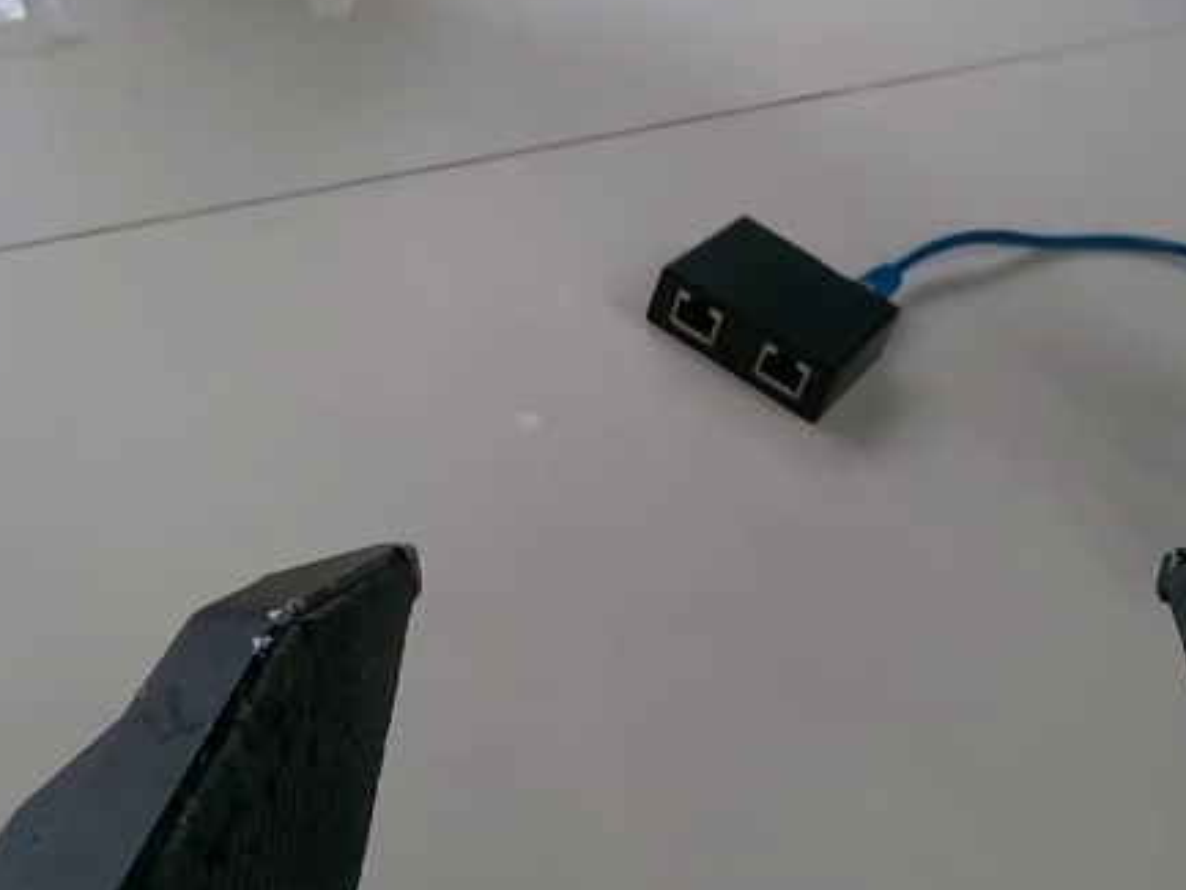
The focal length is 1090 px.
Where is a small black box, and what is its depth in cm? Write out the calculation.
Location: (795, 327)
Edges: (678, 258), (864, 369)
Size in pixels = √((864 − 678)² + (369 − 258)²) = 217 px
True size ≈ 5.7 cm
Depth = focal length × true size ÷ size in pixels = 1090 × 5.7 ÷ 217 = 28.6 cm
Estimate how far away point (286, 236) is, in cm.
26.8
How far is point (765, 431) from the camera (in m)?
0.271
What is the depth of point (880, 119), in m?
0.414
